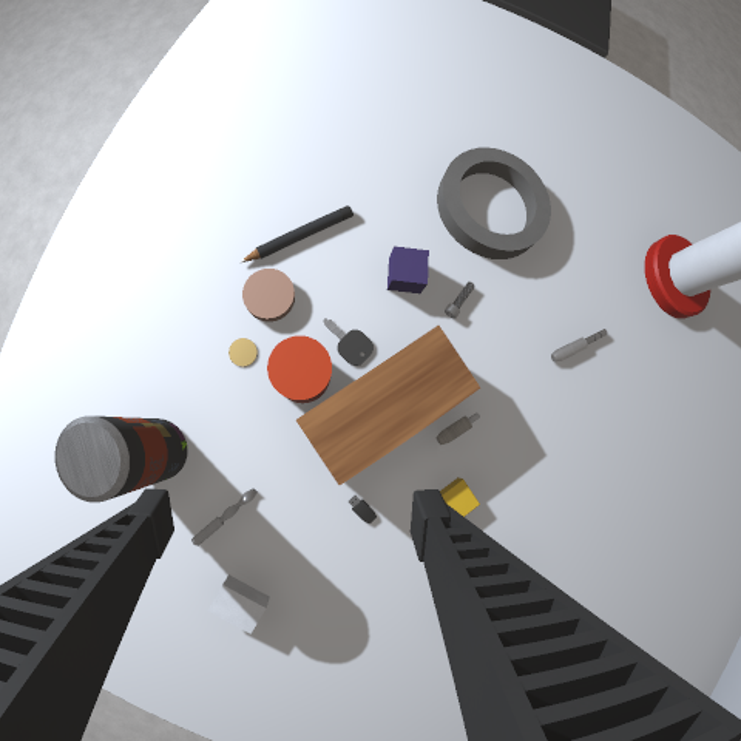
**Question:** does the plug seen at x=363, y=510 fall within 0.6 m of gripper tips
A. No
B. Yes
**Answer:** B

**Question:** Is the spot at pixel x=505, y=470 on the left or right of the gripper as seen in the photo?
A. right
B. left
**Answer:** A

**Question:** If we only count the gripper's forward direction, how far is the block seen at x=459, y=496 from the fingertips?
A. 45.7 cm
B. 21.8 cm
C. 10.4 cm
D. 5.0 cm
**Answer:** B

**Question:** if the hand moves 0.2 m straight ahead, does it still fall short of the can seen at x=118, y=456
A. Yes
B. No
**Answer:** B

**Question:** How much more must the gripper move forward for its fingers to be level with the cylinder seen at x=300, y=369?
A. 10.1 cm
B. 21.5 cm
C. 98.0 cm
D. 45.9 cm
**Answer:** B

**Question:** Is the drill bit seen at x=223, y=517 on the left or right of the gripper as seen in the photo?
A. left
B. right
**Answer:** A

